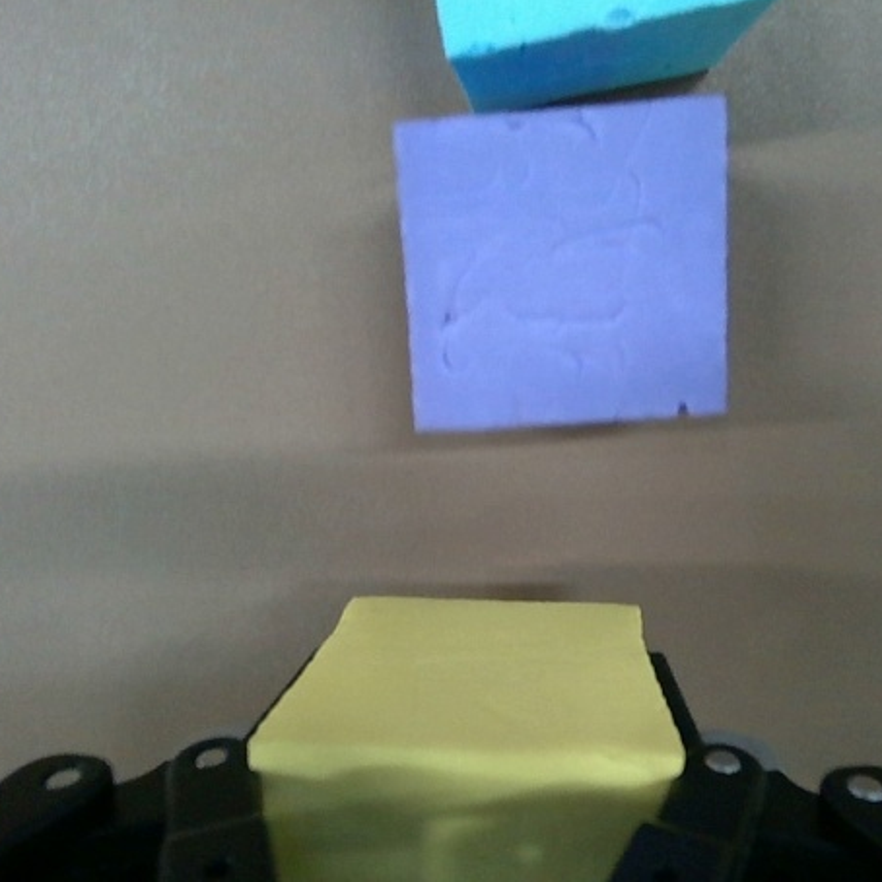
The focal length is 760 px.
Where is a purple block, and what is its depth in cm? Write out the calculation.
Location: (562, 230)
Opposite edges: (406, 277), (726, 254)
Apparent span = √((726 - 406)² + (277 - 254)²) = 321 px
Physical span ≈ 6.0 cm
Depth = focal length × physical span / apparent span = 760 × 6.0 / 321 = 14.2 cm
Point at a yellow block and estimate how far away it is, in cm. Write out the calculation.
Location: (459, 741)
Opposite edges: (251, 740), (678, 740)
Apparent span = 678 - 251 = 427 px
Physical span ≈ 6.5 cm
Depth = focal length × physical span / apparent span = 760 × 6.5 / 427 = 11.6 cm
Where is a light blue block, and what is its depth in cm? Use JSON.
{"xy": [541, 26], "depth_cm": 13.4}
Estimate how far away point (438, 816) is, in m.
0.109
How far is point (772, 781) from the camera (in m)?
0.118
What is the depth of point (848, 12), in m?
0.183
